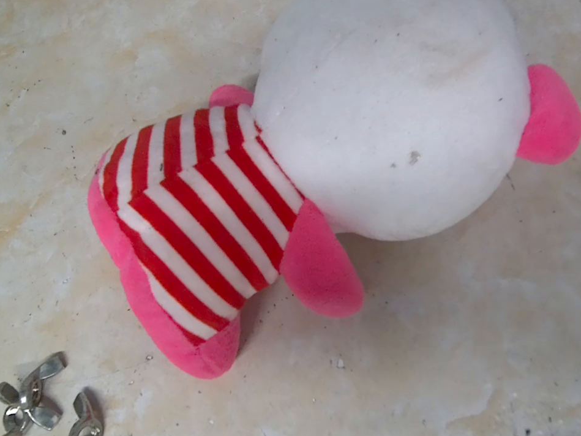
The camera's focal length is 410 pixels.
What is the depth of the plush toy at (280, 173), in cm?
14.6
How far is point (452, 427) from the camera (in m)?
0.18
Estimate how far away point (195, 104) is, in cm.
24.9
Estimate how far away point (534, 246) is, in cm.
19.2
